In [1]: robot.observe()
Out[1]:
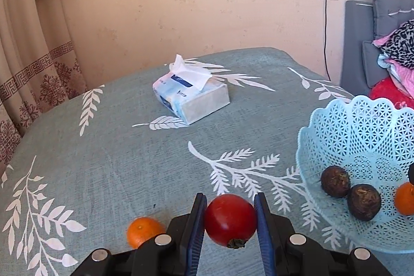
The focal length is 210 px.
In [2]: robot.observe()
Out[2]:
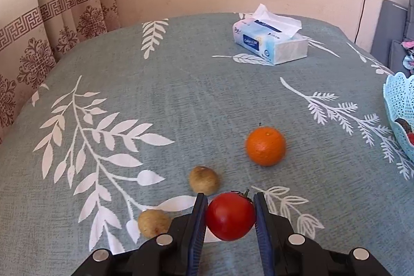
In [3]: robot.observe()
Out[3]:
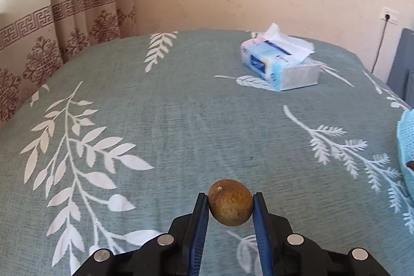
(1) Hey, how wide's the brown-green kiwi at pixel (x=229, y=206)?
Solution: Approximately 2.4 centimetres
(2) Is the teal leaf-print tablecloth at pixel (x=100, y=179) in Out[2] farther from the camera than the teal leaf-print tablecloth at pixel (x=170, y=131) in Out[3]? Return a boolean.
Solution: False
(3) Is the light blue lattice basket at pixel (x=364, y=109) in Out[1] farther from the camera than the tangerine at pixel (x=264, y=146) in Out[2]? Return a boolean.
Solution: True
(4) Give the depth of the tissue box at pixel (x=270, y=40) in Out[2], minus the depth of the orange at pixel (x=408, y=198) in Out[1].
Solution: 16.1 centimetres
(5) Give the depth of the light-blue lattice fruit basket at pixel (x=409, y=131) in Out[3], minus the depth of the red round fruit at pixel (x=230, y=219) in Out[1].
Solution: 13.2 centimetres
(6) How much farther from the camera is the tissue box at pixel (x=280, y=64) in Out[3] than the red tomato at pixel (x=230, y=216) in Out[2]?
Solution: 20.1 centimetres
